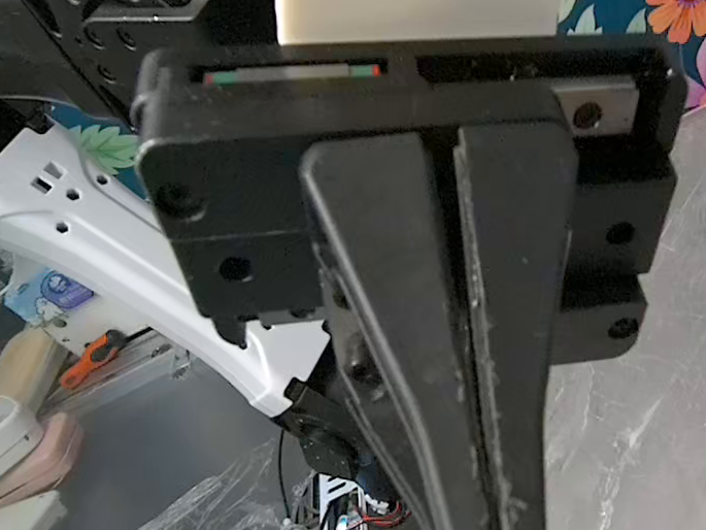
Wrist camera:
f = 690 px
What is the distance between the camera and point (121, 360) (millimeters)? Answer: 895mm.
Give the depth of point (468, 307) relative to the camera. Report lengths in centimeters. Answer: Looks like 10.8cm.
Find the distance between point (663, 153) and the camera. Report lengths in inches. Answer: Roughly 5.4in.
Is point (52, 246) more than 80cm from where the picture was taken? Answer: No
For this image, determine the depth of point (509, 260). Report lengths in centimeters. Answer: The depth is 10.6cm.
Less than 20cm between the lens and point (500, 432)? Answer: Yes
